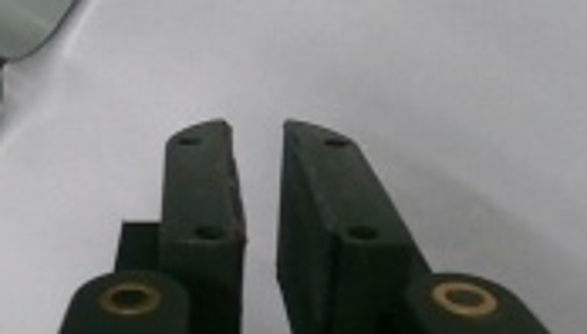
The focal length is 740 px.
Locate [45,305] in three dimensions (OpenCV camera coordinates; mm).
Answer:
(-47, 26, 135)

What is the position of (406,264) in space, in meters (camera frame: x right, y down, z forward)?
(0.011, 0.010, 0.075)

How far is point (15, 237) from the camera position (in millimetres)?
138

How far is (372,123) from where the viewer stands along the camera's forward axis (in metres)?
0.140

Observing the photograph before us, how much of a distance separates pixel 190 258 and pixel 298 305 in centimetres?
1.9

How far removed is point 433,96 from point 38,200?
7.8 centimetres

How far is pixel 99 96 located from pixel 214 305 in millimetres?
80

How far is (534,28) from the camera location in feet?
0.468

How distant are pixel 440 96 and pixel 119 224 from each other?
0.065 metres

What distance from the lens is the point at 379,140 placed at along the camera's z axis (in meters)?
0.139

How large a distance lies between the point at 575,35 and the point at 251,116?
61 millimetres

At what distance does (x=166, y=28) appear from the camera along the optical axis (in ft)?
0.480

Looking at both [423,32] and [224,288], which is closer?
[224,288]

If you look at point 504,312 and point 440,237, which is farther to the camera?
point 440,237

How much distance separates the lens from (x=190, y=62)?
14.5cm

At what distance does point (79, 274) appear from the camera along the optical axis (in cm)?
13.6

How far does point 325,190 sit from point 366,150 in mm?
56

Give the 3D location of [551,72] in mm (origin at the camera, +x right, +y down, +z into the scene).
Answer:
(46, -17, 140)

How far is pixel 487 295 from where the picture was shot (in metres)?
0.073

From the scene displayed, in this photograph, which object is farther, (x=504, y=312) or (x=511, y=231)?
(x=511, y=231)

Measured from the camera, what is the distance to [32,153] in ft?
0.465
